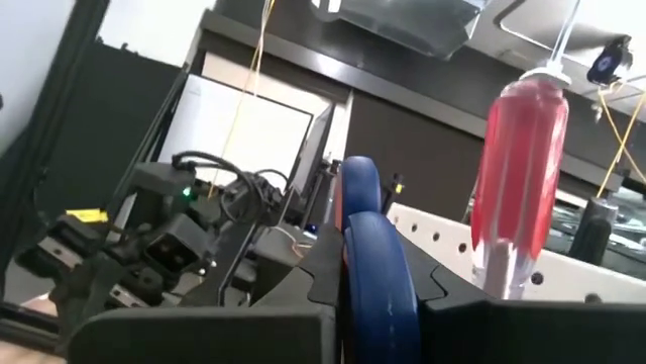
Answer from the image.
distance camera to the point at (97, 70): 9 feet
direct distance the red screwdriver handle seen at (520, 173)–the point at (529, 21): 12 feet
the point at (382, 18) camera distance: 9 feet
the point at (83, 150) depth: 8 feet
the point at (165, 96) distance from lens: 9 feet
